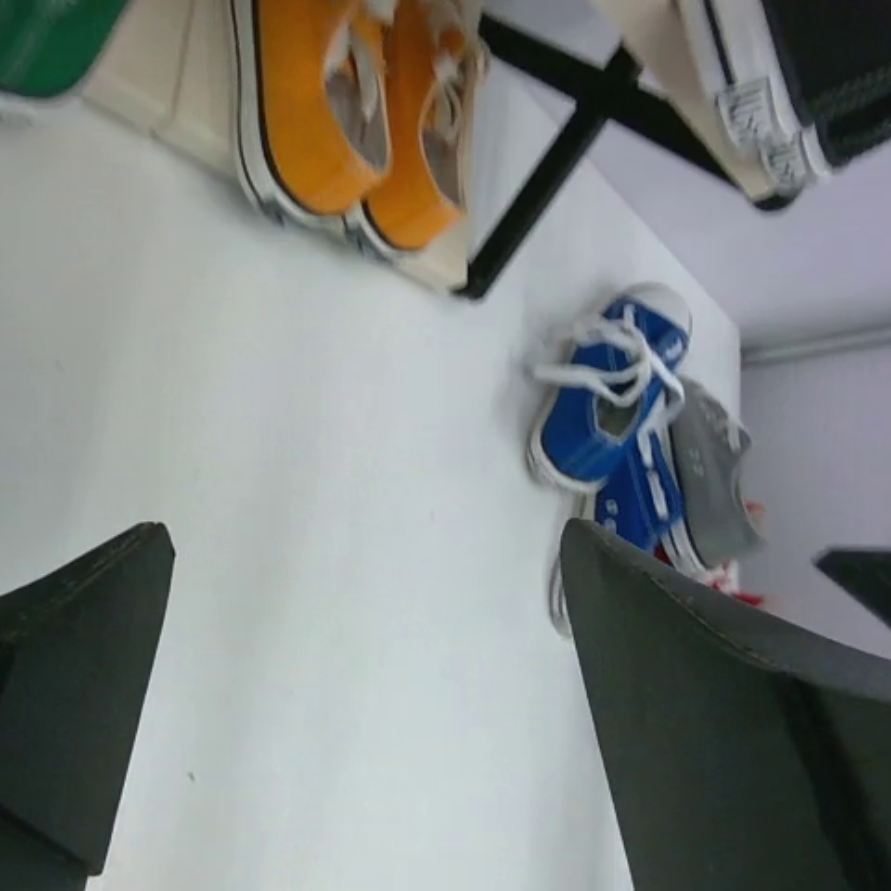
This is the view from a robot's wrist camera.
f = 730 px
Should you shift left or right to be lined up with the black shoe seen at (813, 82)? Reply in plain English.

To center on the black shoe seen at (813, 82), the arm must translate right.

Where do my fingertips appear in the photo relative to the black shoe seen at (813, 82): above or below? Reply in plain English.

The fingertips appear below the black shoe seen at (813, 82) in the photo.

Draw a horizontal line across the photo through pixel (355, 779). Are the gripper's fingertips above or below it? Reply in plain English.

The gripper's fingertips appear above pixel (355, 779) in the photo.

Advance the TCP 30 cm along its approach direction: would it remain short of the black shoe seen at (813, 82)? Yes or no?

no

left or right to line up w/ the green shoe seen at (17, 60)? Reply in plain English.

Measured against the claw, the green shoe seen at (17, 60) lies left.

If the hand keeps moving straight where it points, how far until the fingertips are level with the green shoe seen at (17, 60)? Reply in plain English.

To be level with the green shoe seen at (17, 60), the gripper must still advance 18.9 cm.

